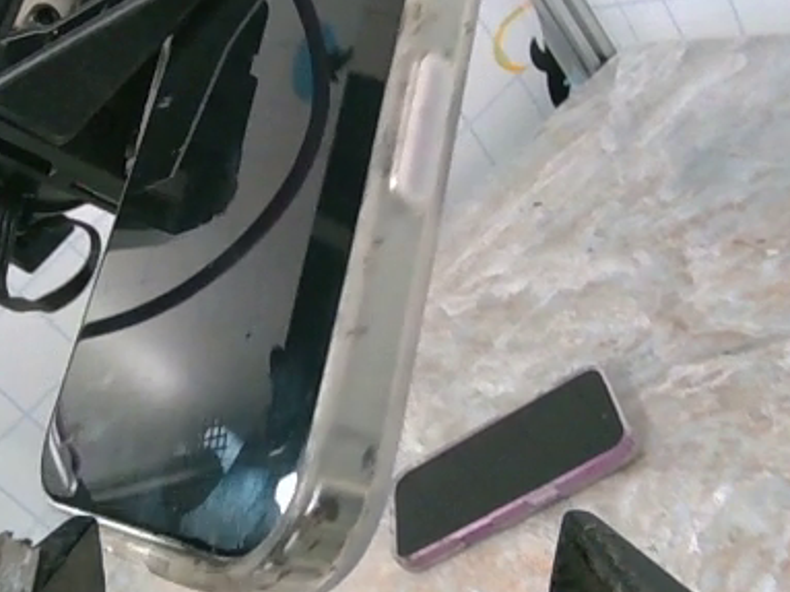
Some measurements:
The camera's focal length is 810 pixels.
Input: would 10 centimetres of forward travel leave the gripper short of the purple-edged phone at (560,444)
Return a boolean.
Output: true
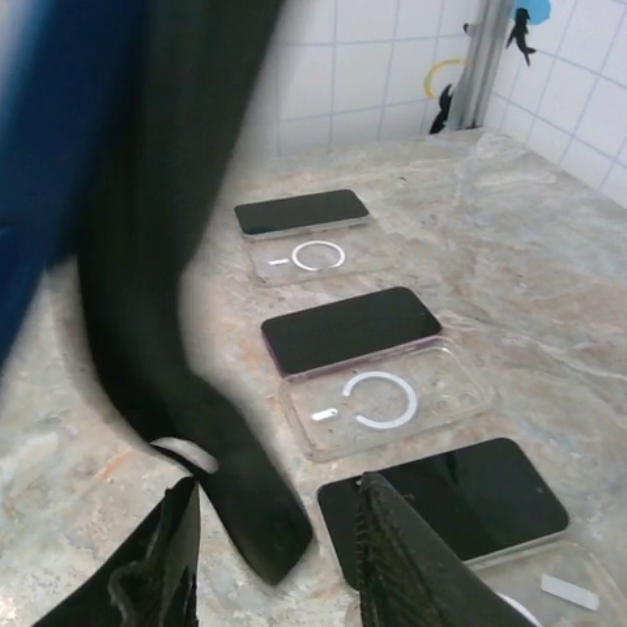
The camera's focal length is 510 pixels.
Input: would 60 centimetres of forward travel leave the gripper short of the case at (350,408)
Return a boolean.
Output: false
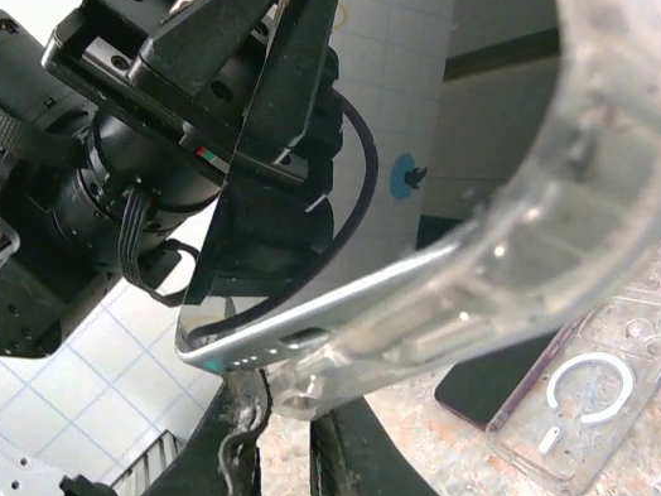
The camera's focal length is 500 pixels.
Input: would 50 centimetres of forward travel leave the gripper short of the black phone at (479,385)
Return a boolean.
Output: false
